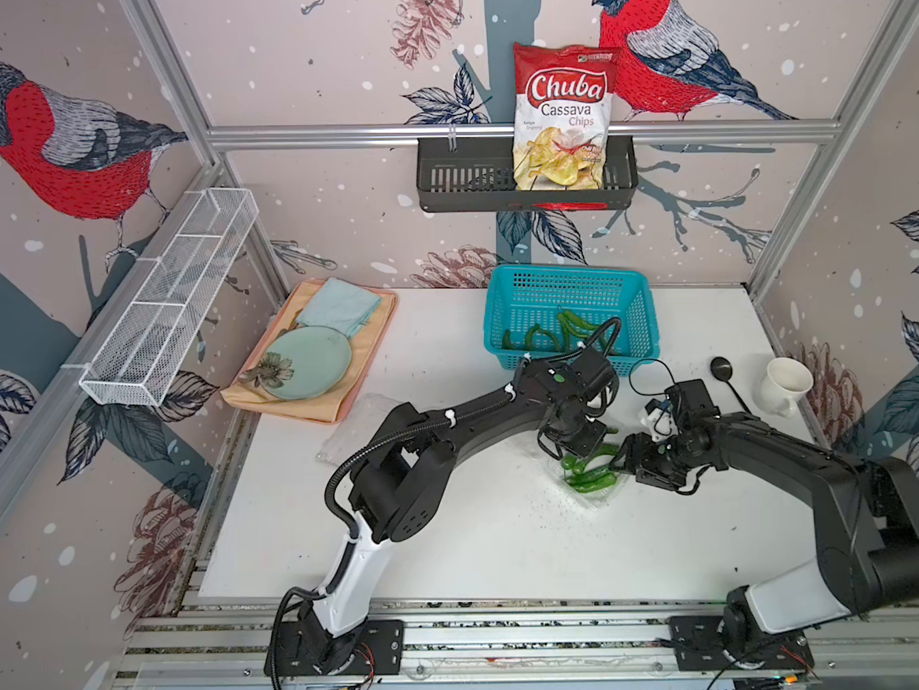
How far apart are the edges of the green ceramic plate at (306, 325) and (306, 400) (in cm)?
19.2
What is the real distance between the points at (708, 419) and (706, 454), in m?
0.050
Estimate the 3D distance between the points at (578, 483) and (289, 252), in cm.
83.8
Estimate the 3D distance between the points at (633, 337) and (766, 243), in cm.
40.7
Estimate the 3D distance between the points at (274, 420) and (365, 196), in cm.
50.8
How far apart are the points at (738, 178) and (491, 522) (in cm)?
85.7
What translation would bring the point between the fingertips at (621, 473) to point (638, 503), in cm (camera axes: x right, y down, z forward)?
2.7, 5.2, -1.2
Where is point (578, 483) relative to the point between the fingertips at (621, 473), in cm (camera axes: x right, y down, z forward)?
-8.0, 1.6, -0.9
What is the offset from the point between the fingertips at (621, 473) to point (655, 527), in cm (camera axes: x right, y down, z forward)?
4.8, 8.2, -4.4
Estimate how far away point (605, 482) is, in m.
0.887
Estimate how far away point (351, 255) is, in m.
1.190
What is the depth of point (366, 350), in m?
1.104
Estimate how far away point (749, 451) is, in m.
0.614
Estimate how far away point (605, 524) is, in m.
0.870
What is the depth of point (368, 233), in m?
1.146
